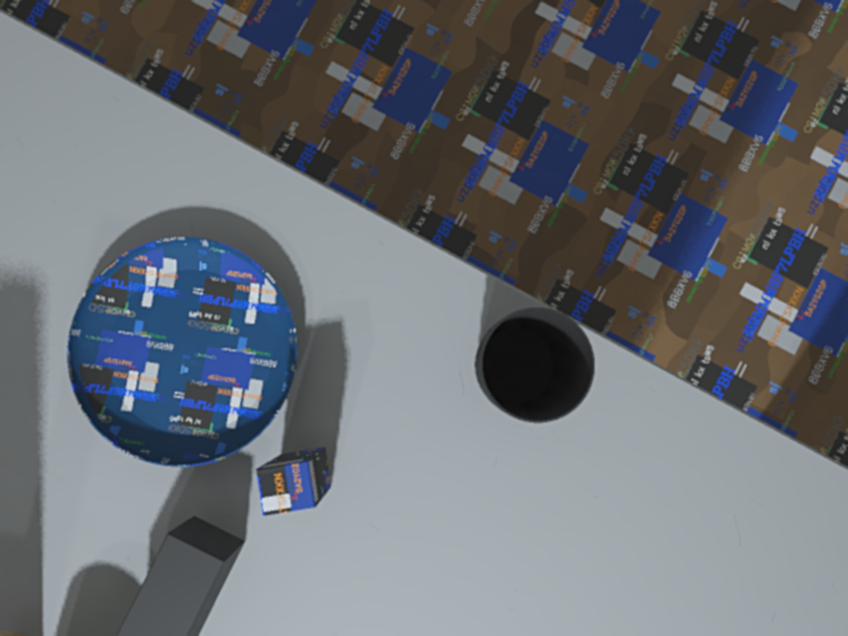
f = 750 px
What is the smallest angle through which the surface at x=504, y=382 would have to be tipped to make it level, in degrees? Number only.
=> 0
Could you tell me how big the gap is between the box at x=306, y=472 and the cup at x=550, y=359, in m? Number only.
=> 0.10
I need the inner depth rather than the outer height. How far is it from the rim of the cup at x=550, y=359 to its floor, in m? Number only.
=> 0.09
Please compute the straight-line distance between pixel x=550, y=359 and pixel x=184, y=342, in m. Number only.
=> 0.22
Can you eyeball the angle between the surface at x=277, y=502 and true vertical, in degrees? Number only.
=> 90
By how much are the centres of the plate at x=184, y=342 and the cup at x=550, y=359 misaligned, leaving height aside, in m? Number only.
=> 0.20
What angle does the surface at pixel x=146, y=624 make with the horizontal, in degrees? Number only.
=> 0
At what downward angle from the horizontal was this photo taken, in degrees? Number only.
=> 86
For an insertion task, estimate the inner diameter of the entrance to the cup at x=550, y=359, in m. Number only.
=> 0.05
